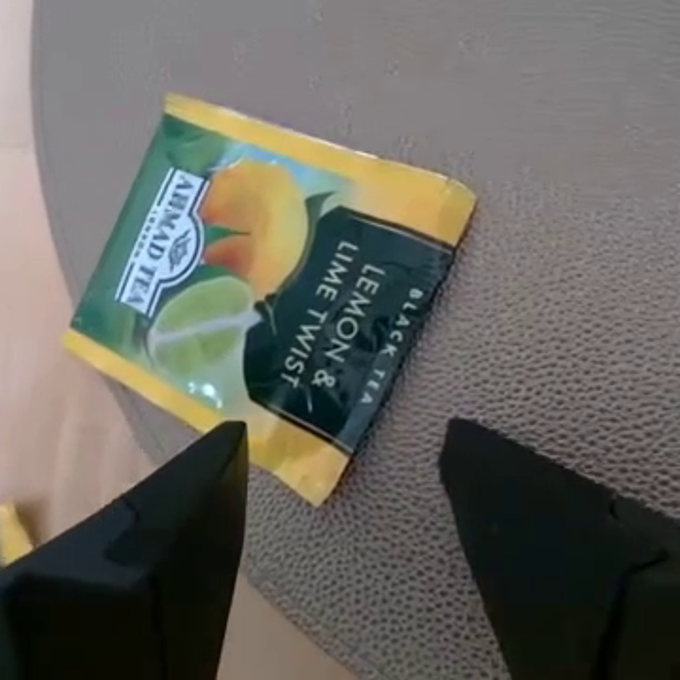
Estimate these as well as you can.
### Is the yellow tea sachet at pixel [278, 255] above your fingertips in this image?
Yes.

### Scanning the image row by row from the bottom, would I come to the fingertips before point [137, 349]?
Yes.

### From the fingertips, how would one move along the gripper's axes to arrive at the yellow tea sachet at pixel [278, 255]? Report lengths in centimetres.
1.4 cm left, then 3.2 cm up, then 1.5 cm forward.

